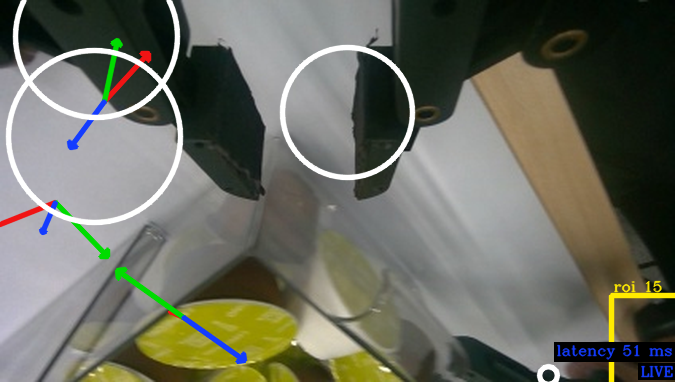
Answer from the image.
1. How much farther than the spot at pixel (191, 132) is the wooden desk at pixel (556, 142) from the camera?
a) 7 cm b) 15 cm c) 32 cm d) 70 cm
b
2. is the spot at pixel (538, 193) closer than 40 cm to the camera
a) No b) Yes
b
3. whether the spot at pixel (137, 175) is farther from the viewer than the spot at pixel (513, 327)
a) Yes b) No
b
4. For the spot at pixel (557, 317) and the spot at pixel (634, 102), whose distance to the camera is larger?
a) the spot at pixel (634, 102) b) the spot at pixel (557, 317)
b
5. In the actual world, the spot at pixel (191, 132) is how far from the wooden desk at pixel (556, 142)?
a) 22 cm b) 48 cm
a
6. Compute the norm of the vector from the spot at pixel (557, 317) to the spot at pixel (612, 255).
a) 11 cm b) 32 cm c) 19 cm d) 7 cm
d
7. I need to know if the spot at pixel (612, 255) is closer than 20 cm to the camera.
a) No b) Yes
a
